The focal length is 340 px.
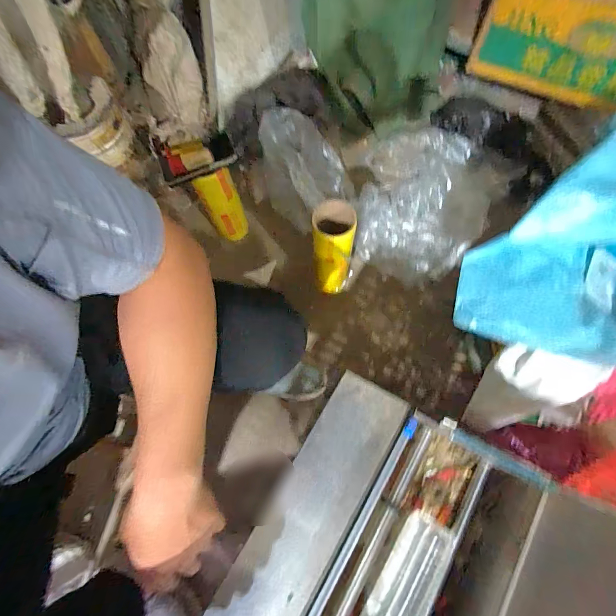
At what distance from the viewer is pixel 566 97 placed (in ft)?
2.65

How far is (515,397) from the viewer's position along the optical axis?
1.695 feet

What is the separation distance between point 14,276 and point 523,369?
608 mm

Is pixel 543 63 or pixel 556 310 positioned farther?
pixel 543 63

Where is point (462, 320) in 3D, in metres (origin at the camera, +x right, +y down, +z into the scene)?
(0.230, 0.019, 0.499)

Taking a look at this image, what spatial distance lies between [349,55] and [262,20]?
12.41 inches

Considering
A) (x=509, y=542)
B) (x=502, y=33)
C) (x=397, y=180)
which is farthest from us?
(x=397, y=180)

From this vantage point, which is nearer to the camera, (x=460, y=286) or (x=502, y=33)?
(x=460, y=286)

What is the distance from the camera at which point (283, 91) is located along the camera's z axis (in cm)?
102.7

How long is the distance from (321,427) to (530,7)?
915mm

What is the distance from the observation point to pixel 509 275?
0.47 meters

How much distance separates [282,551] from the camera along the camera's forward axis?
1.304 feet

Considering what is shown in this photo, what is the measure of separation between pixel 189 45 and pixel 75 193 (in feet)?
3.57

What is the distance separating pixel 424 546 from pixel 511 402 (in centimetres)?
24.7

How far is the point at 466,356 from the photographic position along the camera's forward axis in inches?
33.70

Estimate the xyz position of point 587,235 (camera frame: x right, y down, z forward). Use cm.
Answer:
(37.1, -9.7, 44.5)

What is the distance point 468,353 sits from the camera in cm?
85.5

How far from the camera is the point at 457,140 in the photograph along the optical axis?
95.9 centimetres

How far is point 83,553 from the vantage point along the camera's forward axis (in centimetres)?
74.4

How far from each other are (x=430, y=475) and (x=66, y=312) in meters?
0.49

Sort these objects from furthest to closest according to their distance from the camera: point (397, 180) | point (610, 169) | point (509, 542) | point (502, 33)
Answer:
1. point (397, 180)
2. point (502, 33)
3. point (509, 542)
4. point (610, 169)

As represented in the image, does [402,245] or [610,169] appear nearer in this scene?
[610,169]

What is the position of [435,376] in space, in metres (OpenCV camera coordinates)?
(0.329, 0.177, 0.869)
